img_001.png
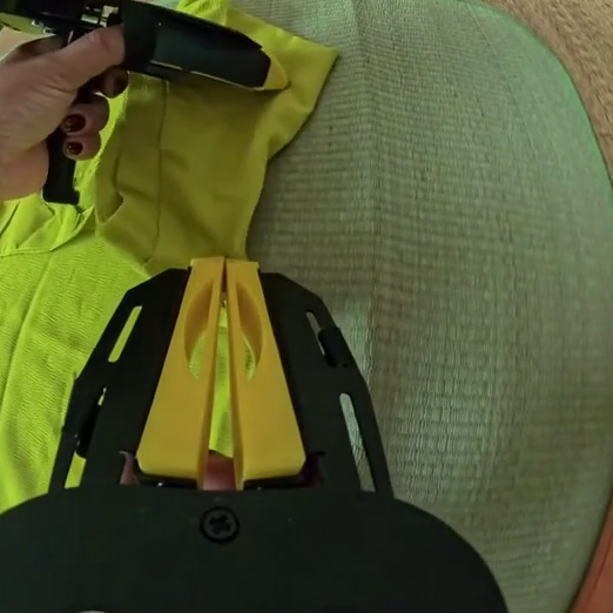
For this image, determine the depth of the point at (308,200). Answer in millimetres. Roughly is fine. 253 mm.
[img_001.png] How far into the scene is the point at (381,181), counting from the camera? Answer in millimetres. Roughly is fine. 255 mm.
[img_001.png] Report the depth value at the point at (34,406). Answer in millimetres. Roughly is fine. 214 mm.
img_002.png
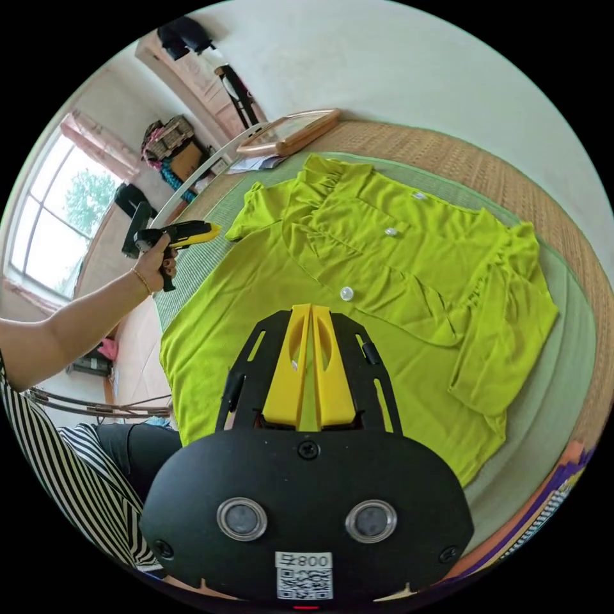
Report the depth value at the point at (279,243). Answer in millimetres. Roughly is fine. 436 mm.
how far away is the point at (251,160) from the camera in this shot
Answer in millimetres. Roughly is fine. 688 mm.
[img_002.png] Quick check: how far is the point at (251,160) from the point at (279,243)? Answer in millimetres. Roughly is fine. 675 mm.
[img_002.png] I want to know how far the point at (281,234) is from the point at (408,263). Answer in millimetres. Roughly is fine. 314 mm.
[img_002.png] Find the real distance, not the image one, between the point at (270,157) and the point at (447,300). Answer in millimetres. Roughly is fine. 853 mm.
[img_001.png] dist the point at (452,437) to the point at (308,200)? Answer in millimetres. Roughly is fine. 204 mm.
